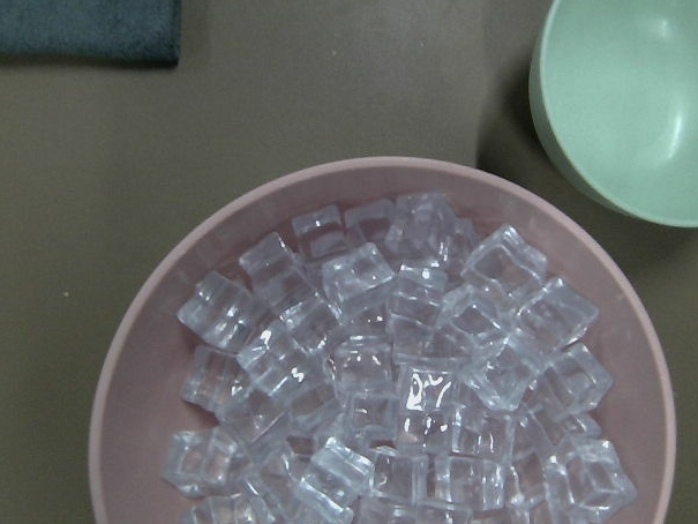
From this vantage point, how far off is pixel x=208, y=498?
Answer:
approximately 21.7 centimeters
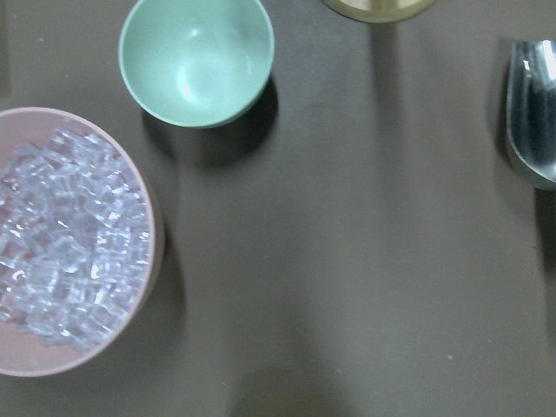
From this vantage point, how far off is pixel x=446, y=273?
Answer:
approximately 35.7 centimeters
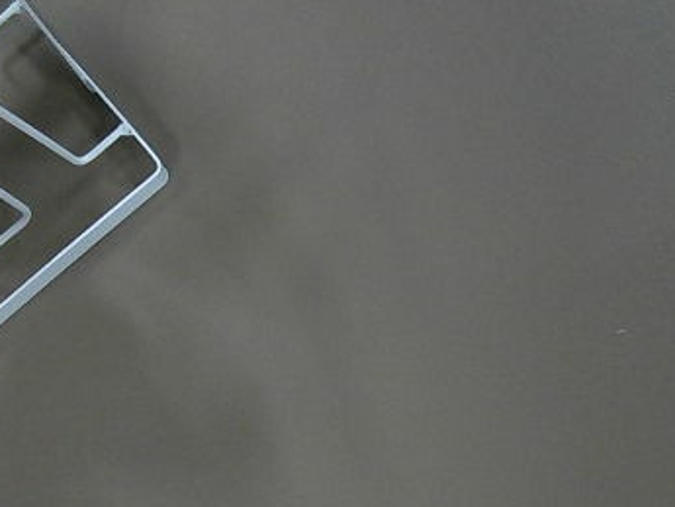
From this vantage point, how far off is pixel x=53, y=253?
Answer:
approximately 39.7 centimeters
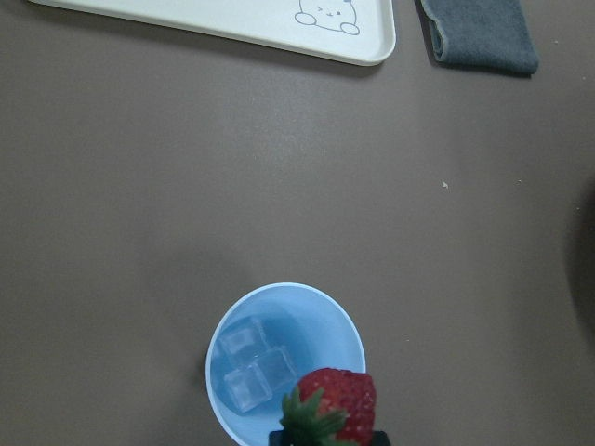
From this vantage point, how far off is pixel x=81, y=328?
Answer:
approximately 24.9 centimeters
